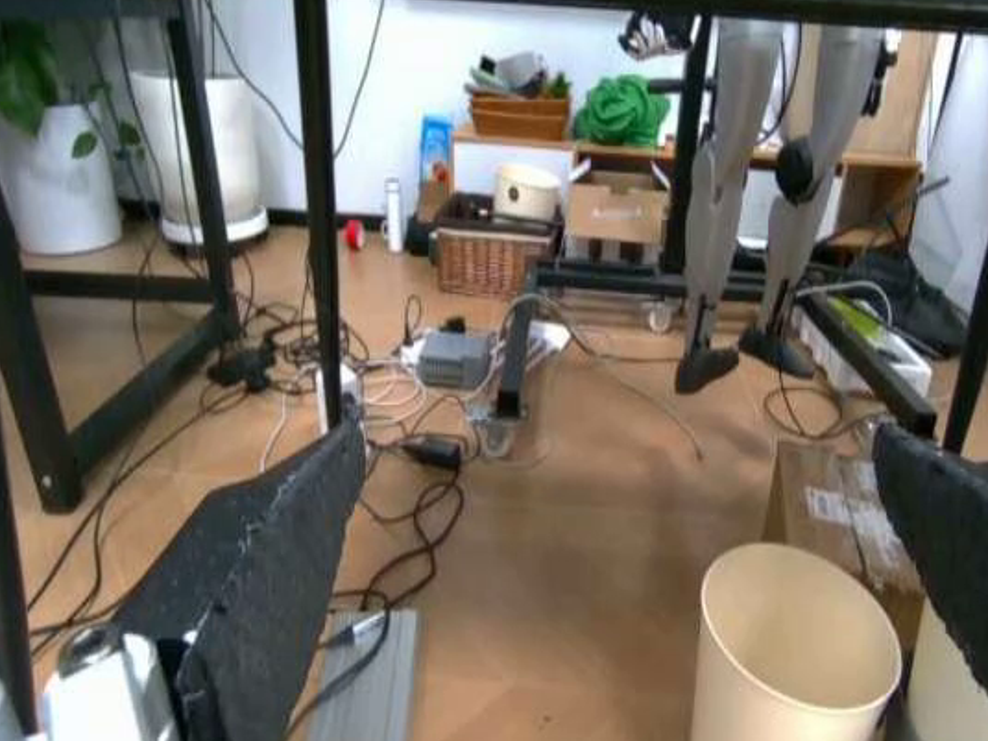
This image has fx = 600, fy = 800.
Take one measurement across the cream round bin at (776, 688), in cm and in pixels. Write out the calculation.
True size ≈ 21.4 cm
Edges: (697, 683), (886, 697)
Size in the image = √((886 − 697)² + (697 − 683)²) = 190 px
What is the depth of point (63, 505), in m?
1.178
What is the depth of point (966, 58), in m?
2.016
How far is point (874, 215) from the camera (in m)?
2.400
